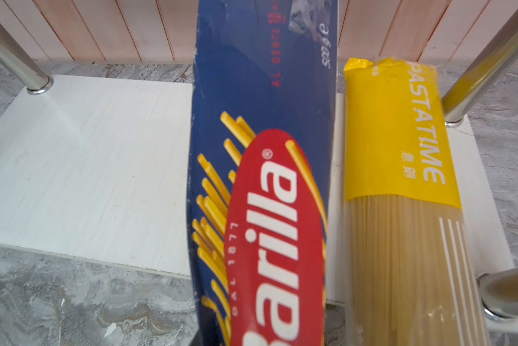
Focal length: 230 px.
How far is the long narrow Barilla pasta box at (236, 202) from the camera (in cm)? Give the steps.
True span: about 4.9 cm
Edges: (186, 200), (326, 206)
Span in pixels = sqrt((326 - 186)^2 + (206 - 200)^2) = 140 px
Depth = focal length * true span / span in pixels = 230 * 4.9 / 140 = 8.1 cm
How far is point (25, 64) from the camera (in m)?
0.256
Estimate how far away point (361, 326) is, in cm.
13.6
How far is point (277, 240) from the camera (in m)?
0.068
